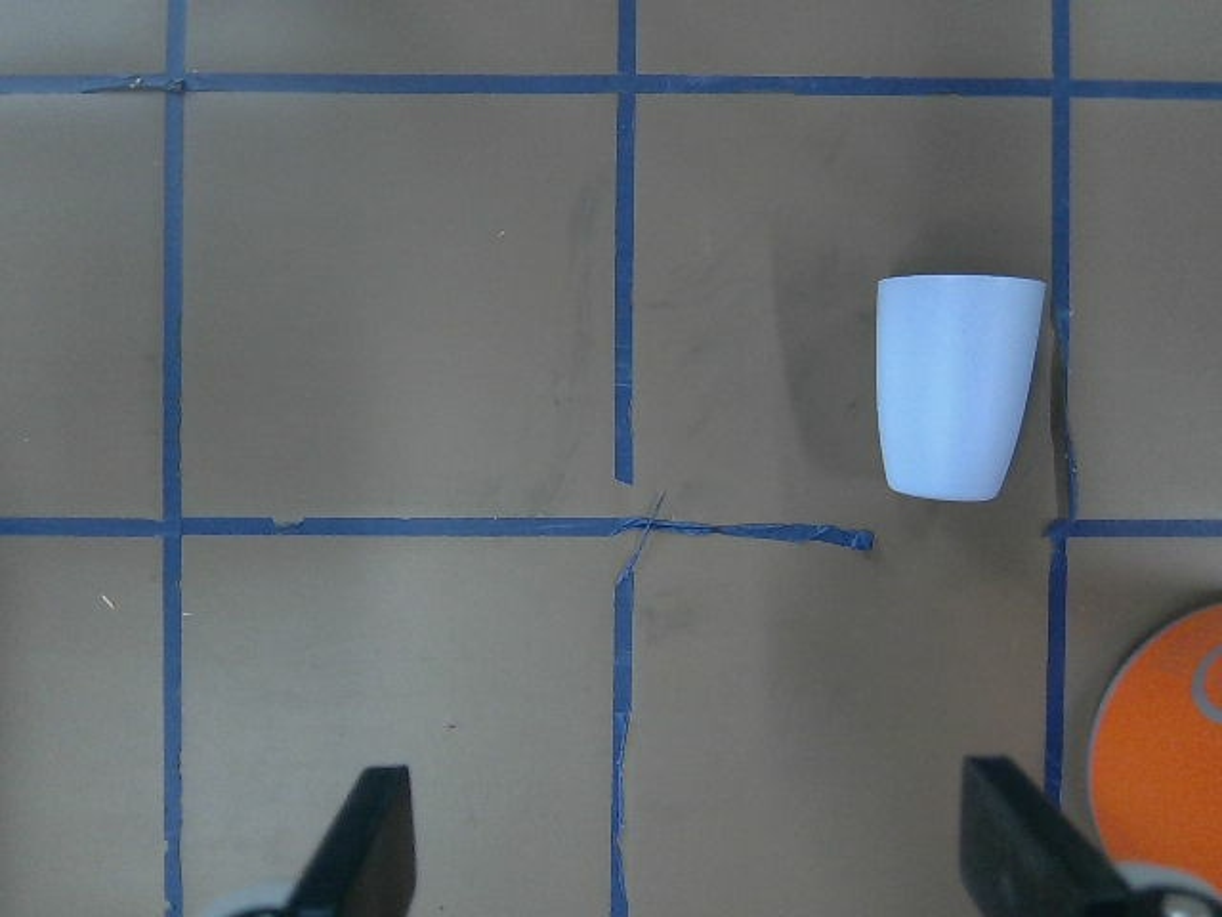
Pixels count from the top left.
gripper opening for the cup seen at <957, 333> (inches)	2.7
